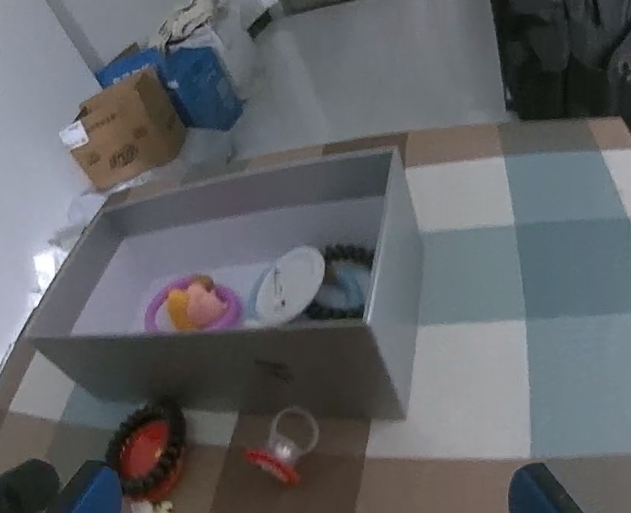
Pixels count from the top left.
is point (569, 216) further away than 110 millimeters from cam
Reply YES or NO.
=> YES
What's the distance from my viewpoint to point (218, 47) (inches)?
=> In camera coordinates, point (218, 47) has a depth of 54.8 inches.
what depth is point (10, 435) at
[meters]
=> The depth of point (10, 435) is 0.243 meters.
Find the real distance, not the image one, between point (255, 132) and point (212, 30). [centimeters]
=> Between point (255, 132) and point (212, 30), the distance is 37.9 centimeters.
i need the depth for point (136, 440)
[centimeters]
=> Along the camera's viewing axis, point (136, 440) is 20.4 centimeters out.
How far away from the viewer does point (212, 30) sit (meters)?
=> From where the picture was taken, point (212, 30) is about 1.343 meters away.
